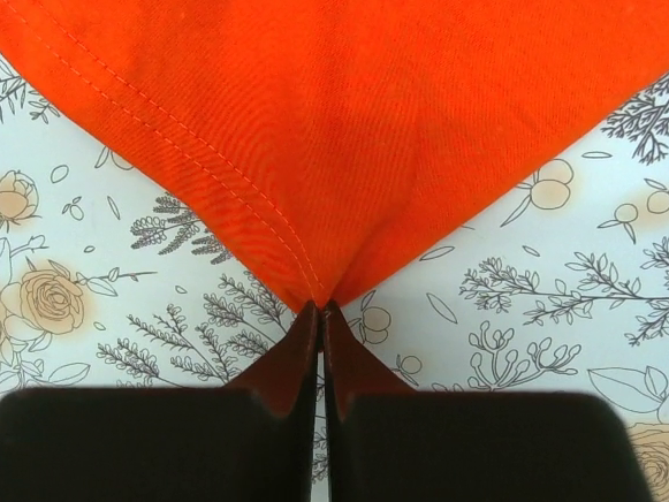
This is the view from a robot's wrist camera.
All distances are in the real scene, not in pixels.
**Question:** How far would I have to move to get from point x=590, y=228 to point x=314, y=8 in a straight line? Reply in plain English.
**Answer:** Approximately 101mm.

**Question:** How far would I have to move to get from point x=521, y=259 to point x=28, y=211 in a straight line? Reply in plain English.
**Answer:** Approximately 167mm.

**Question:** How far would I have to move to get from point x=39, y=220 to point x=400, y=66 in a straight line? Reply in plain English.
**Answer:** Approximately 132mm.

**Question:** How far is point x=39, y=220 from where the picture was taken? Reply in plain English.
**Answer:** I'd say 156mm.

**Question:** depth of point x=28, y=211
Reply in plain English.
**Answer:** It's 156mm away.

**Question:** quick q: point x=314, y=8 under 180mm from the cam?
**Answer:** Yes

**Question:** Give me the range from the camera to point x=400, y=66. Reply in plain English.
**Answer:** It's roughly 126mm from the lens.

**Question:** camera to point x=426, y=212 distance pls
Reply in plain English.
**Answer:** It's about 136mm away.

